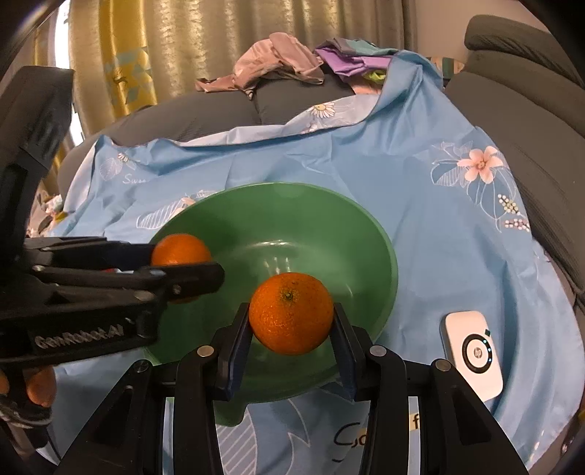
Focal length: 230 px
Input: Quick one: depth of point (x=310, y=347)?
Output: 93 millimeters
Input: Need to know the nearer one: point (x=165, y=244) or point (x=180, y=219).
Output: point (x=165, y=244)
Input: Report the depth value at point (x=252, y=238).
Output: 255 millimeters
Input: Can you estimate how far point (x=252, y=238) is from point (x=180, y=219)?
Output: 85 millimeters
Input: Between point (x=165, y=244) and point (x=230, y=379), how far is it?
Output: 98 millimeters
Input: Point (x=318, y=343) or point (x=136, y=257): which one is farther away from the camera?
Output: point (x=136, y=257)
